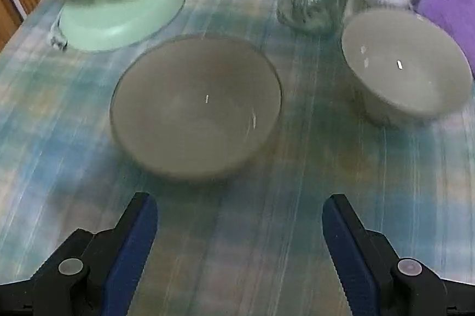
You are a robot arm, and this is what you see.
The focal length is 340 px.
Question: Is the large grey-beige bowl near column 195, row 106 less broad than 8 cm?
Answer: No

Question: Imagine someone sliding the smaller bowl near column 405, row 68 over to the large grey-beige bowl near column 195, row 106. Right or left, in the image?
Answer: Left

